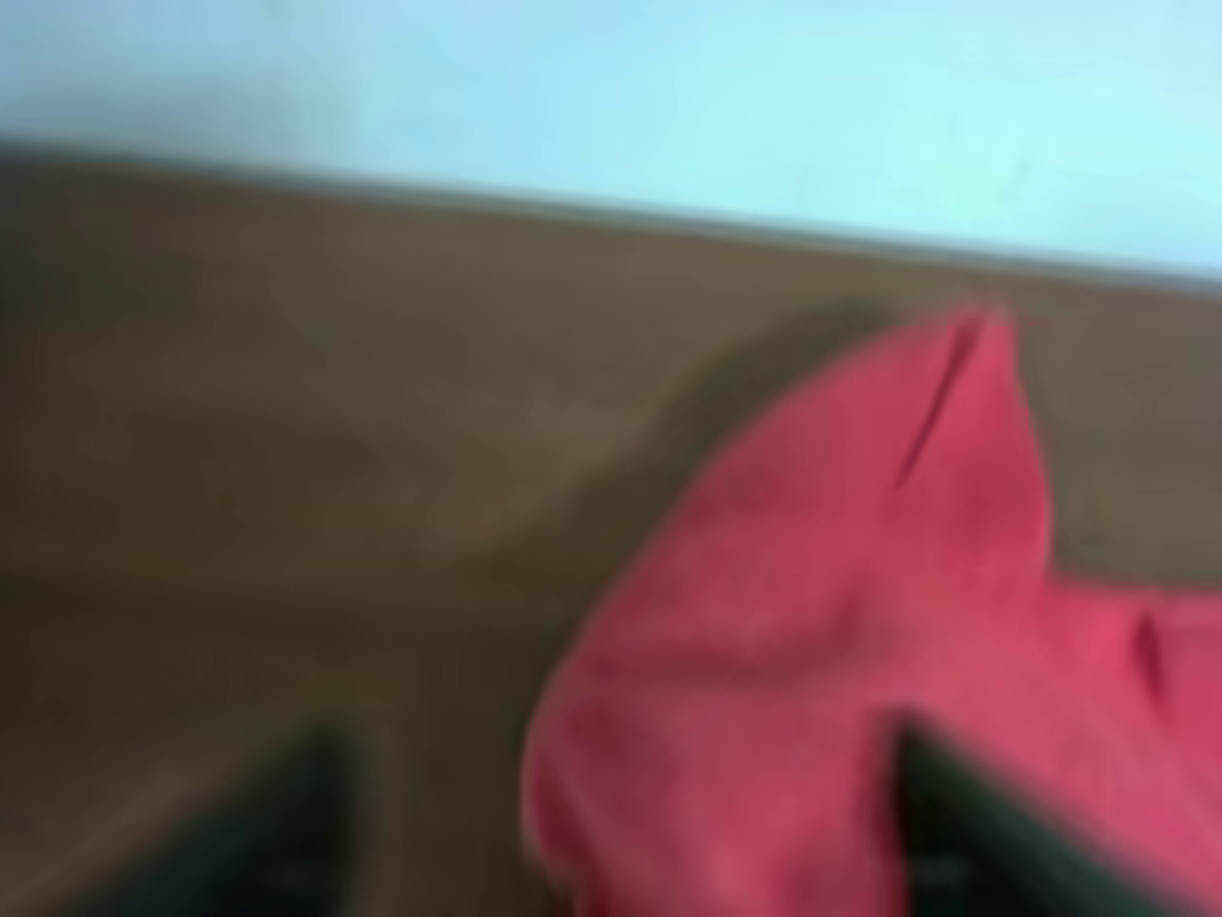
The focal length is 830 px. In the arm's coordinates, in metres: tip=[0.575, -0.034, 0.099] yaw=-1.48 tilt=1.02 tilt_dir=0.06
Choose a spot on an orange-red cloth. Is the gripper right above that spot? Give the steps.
Orange-red cloth: at (838, 602)
Spot straight below the gripper: (595, 856)
Error right in the picture ≈ 0.059 m
Error up in the picture ≈ 0.058 m
Picture right, in the arm's axes = (cos(yaw), sin(yaw)) = (cos(-1.48), sin(-1.48)) = (0.091, -0.996)
Picture up, in the arm's axes = (-sin(yaw), cos(yaw)) = (0.996, 0.091)
Move = error right × picture right + error up × picture up = 0.059 × (0.091, -0.996) + 0.058 × (0.996, 0.091) = (0.063, -0.053) m
New position = tip + move = (0.575, -0.034) + (0.063, -0.053) = (0.638, -0.087) m
Length of the move = √(0.063² + (-0.053)²) = 0.082 m
Lined up (within 0.02 m)? 0.082 ≥ 0.02, so no
